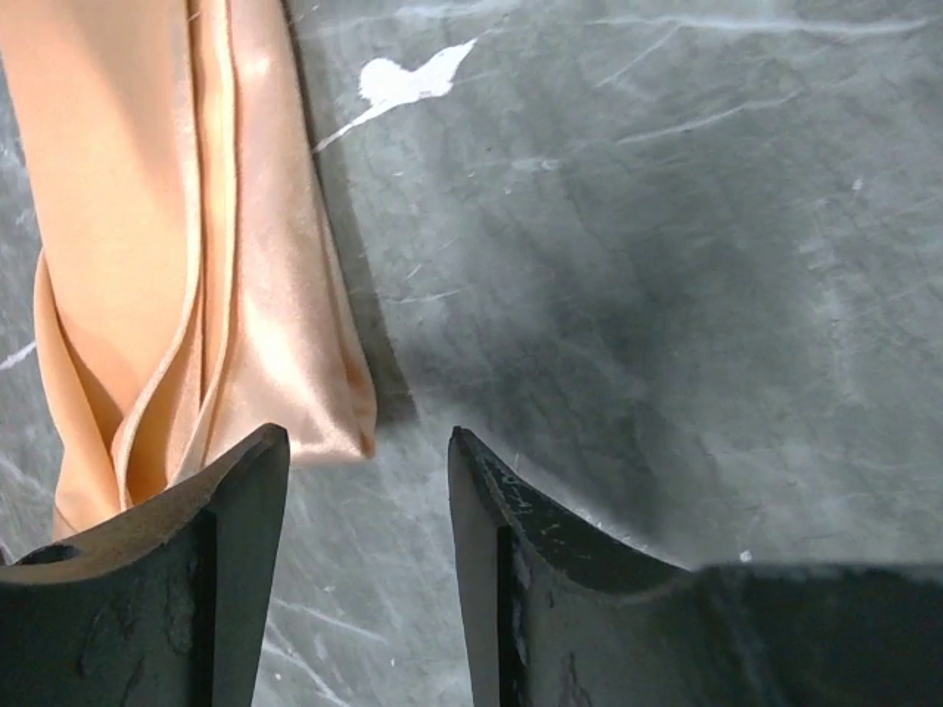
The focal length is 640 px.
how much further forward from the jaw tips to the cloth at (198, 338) approximately 5.1 centimetres
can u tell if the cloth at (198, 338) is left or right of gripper left
